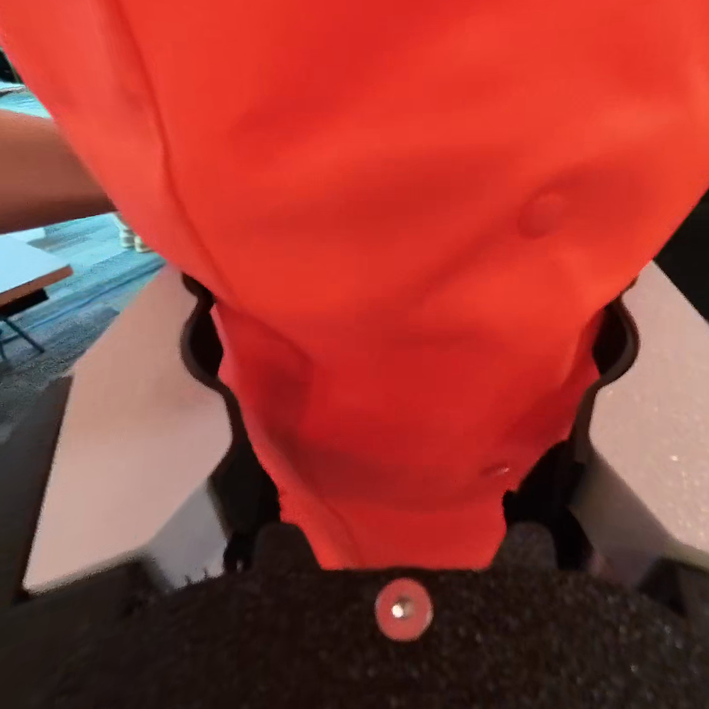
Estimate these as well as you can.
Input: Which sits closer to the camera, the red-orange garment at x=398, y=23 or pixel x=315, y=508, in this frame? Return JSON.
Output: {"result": "red-orange garment at x=398, y=23"}
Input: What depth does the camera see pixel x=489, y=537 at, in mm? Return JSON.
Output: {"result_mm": 146}
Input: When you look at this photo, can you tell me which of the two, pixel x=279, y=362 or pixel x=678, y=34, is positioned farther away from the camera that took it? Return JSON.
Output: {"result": "pixel x=279, y=362"}
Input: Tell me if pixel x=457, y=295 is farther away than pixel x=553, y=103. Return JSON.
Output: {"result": true}
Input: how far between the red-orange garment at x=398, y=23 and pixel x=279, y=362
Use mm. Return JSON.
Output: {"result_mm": 69}
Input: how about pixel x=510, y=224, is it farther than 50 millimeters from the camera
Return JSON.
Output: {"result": true}
